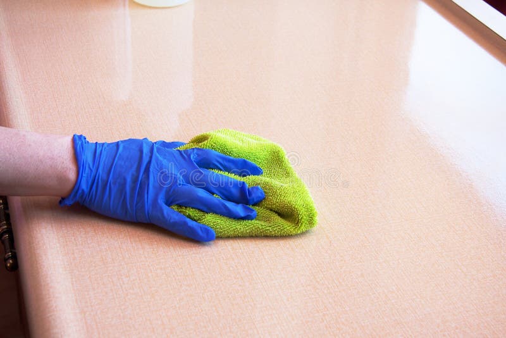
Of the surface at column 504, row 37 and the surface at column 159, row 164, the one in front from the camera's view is the surface at column 159, row 164.
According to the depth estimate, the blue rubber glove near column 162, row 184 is 910 mm from the camera.
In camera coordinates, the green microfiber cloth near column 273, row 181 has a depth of 937 mm.
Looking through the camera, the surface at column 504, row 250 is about 911 mm away.
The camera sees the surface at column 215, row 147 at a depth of 966 mm.
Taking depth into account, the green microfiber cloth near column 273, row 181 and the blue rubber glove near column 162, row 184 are 127 mm apart.
